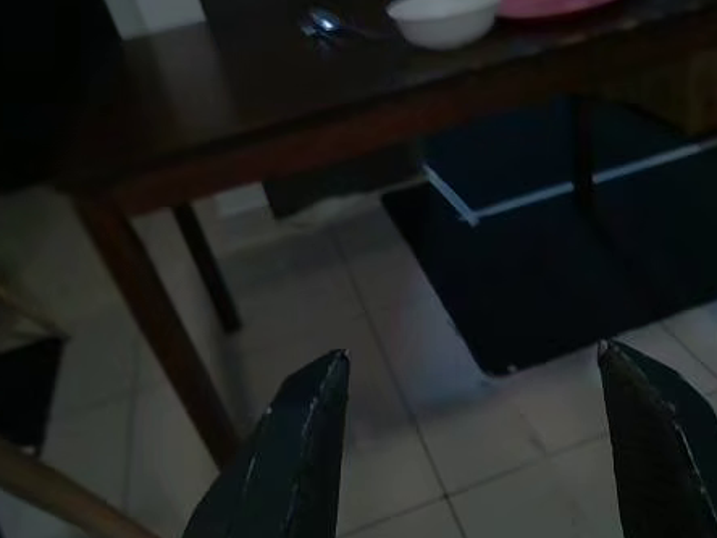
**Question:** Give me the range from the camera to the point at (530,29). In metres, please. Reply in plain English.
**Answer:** The distance between the lens and the point at (530,29) is 0.815 metres.

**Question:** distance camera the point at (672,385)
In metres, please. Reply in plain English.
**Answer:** The depth of the point at (672,385) is 0.088 metres.

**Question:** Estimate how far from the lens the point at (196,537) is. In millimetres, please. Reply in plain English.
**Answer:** Looking through the camera, the point at (196,537) is about 75 millimetres away.

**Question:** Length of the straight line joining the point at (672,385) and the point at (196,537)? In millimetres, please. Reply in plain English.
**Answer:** distance from the point at (672,385) to the point at (196,537) is roughly 65 millimetres

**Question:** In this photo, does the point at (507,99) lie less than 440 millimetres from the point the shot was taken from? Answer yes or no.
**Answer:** No.

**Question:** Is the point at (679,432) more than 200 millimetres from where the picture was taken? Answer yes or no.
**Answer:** No.

